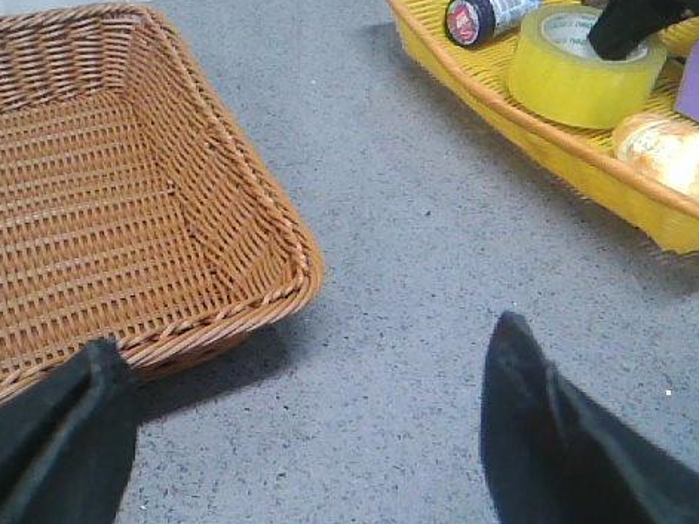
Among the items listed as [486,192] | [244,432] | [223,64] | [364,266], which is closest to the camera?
[244,432]

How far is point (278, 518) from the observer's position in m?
0.332

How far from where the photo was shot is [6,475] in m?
0.075

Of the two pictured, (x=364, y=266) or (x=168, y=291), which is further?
(x=364, y=266)

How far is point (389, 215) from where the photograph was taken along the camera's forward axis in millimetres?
490

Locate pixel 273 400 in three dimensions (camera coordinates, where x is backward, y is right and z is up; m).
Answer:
(-0.376, -0.039, -0.071)

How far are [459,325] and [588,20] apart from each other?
0.314m

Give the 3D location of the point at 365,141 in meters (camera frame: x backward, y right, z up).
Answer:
(-0.553, 0.012, 0.092)

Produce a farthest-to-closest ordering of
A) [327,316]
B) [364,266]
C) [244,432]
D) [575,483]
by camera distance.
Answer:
[364,266]
[327,316]
[244,432]
[575,483]

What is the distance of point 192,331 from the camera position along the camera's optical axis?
0.321 metres

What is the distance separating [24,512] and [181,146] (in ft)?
1.360

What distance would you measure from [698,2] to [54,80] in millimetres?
465

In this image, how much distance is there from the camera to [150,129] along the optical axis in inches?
20.21

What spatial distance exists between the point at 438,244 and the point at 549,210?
89mm

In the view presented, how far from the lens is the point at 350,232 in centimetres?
47.5

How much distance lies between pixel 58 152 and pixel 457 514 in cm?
35.0

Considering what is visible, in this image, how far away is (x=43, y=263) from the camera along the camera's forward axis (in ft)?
1.374

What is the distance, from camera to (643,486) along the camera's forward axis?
0.249 ft

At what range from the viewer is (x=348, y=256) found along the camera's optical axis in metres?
0.459

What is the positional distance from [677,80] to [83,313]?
1.715 ft

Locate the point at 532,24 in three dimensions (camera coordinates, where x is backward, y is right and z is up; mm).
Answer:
(-581, 145, 189)

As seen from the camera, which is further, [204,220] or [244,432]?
[204,220]
